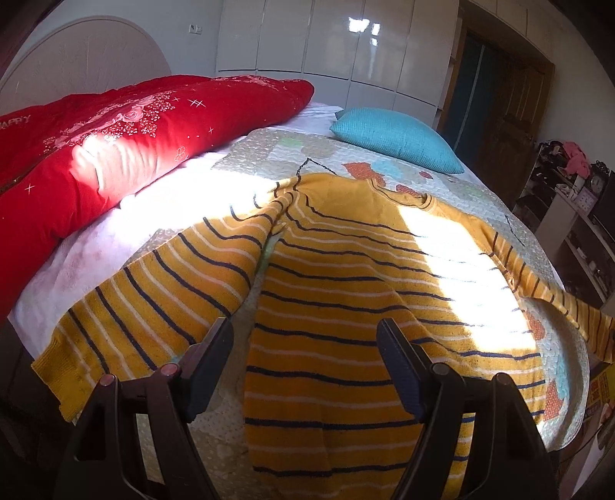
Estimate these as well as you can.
**Question:** Locate a bed and estimate the distance from the camera (meters). It may not be in the frame, in which case answer 'can't see it'.
**Answer:** 238,154, 0.490 meters

**Question:** I need to know: is pixel 333,59 nearer the camera than pixel 190,78 is?
**Answer:** nope

